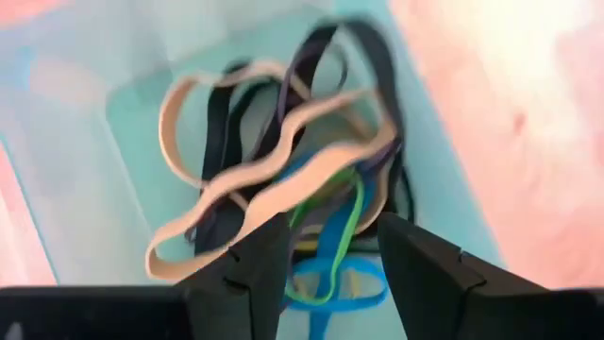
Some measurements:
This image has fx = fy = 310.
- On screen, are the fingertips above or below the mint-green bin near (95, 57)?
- below
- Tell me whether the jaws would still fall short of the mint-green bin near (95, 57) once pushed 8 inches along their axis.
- no
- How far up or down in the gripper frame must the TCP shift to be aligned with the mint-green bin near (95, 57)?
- 2.2 inches up
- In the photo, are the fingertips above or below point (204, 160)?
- below
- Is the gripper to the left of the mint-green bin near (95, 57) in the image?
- no
